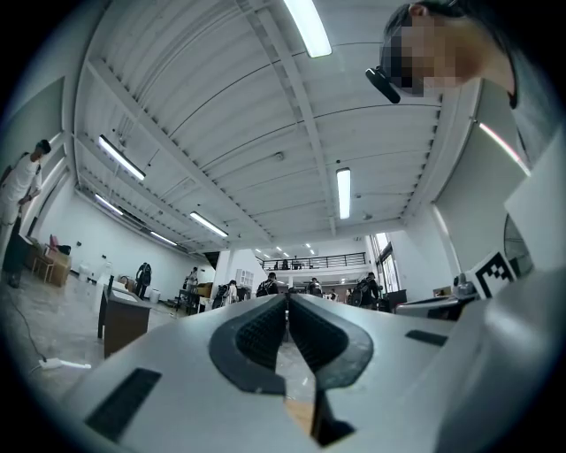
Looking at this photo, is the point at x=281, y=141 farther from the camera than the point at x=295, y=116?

yes

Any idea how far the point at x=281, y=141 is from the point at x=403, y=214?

3.37 m

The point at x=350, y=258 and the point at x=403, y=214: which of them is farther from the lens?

the point at x=350, y=258

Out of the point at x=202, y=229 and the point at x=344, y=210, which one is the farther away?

the point at x=202, y=229

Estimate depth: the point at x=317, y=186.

2.27 m

